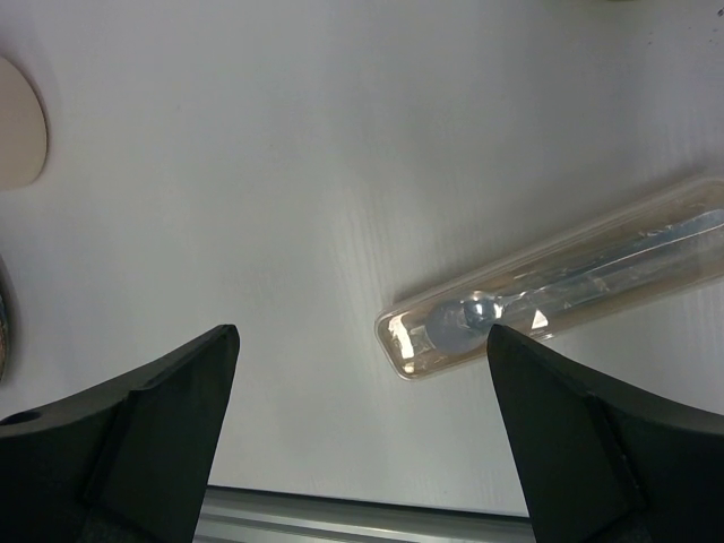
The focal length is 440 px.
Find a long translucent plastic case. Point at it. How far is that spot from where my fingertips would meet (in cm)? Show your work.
Where the fingertips would meet: pixel (361, 334), depth: about 14.9 cm
Long translucent plastic case: pixel (660, 246), depth: about 22.6 cm
Ahead = object depth - fingertip depth = 22.6 - 14.9 = 7.7 cm
Right of the fingertips: about 15.3 cm
Down from the fingertips: about -3.5 cm
Total distance = sqrt(ahead^2 + right^2 + down^2) = sqrt(7.7^2 + 15.3^2 + (-3.5)^2) = 17.5 cm
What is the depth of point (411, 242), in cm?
28.3
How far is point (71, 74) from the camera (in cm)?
33.8
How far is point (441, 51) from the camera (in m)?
0.244
